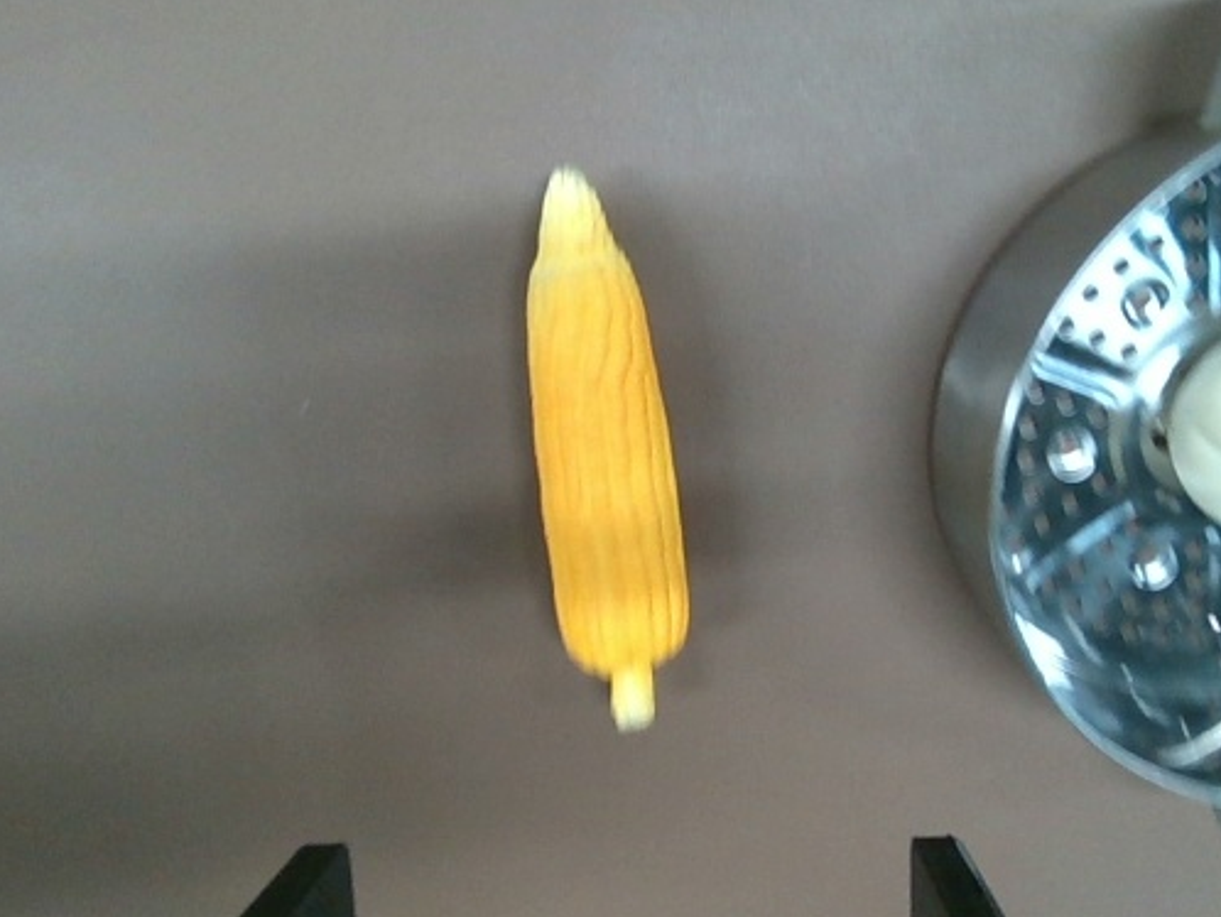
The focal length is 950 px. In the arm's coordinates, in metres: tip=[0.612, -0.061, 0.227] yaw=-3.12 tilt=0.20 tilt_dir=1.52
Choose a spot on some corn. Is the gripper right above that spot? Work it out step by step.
Corn: pixel (601, 430)
Going straight down, the gripper lands at: (668, 509)
Gap right in the picture ≈ -0.022 m
Gap up in the picture ≈ 0.031 m
Picture right, in the arm's axes = (cos(yaw), sin(yaw)) = (cos(-3.12), sin(-3.12)) = (-1.000, -0.022)
Picture up, in the arm's axes = (-sin(yaw), cos(yaw)) = (0.022, -1.000)
Move = gap right × picture right + gap up × picture up = -0.022 × (-1.000, -0.022) + 0.031 × (0.022, -1.000) = (0.023, -0.031) m
Goal = tip + move = (0.612, -0.061) + (0.023, -0.031) = (0.635, -0.092) m
Distance to move = √(0.023² + (-0.031)²) = 0.039 m
Lined up (within 0.02 m)? 0.039 ≥ 0.02, so no
